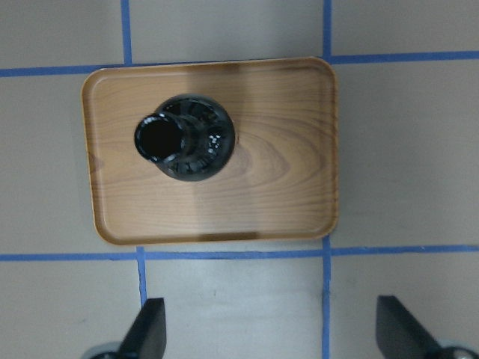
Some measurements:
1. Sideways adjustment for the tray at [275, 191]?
Right by 1.2 inches.
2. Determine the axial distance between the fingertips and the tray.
~11.0 inches.
